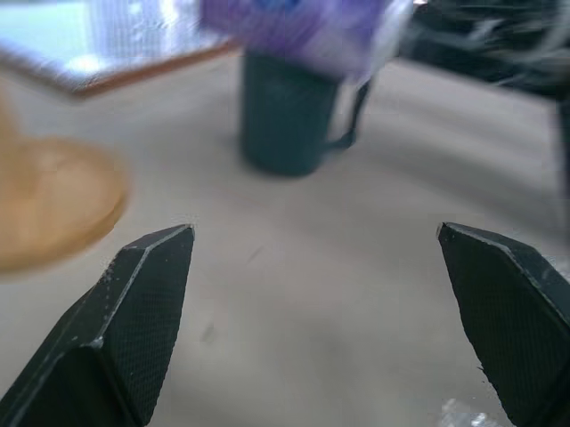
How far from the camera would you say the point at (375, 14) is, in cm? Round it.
20 cm
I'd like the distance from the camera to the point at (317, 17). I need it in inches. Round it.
8 in
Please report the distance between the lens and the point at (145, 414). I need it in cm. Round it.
7 cm
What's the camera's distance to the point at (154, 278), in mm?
73 mm
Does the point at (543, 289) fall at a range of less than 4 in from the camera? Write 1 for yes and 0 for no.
1
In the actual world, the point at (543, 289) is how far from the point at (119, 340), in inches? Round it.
3 in
